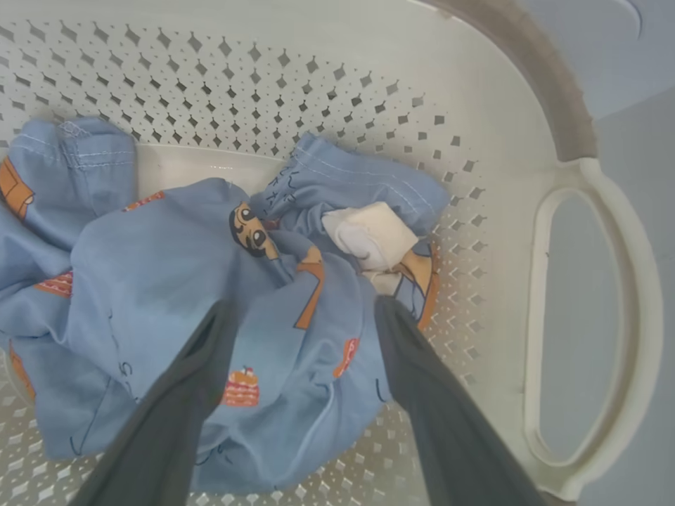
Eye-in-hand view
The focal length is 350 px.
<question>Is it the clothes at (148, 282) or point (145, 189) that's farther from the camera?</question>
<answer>Looks like point (145, 189).</answer>
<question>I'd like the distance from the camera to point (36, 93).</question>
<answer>About 14.4 cm.</answer>
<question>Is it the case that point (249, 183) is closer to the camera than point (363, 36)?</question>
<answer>Nope.</answer>
